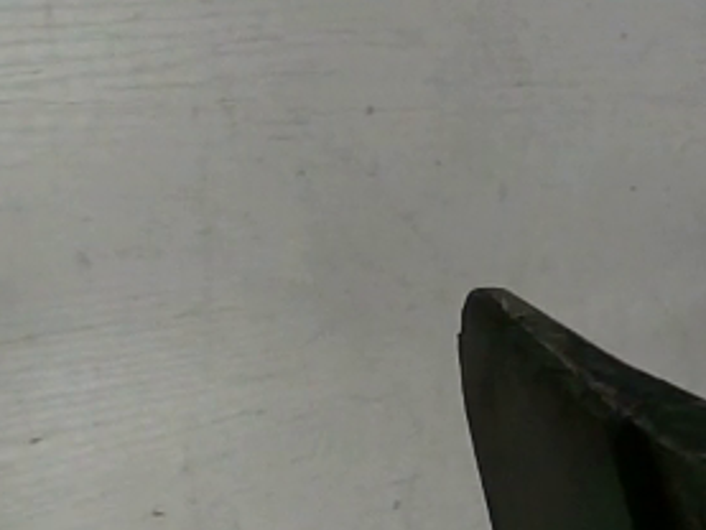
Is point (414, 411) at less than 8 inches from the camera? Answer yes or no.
no

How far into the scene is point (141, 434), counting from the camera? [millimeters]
298 millimeters

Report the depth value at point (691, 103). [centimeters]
44.8 centimeters

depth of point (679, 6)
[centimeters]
43.7 centimeters

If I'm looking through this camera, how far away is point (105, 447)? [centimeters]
29.1 centimeters

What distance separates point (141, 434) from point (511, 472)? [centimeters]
18.9 centimeters

